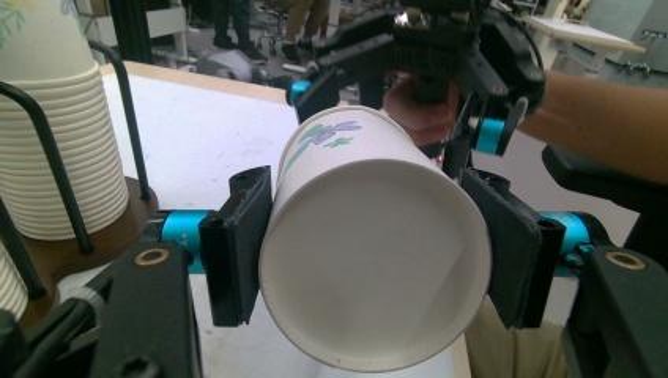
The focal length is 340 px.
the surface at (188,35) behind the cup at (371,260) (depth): 292 centimetres
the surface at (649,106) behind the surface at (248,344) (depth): 7 centimetres
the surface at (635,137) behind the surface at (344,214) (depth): 20 centimetres
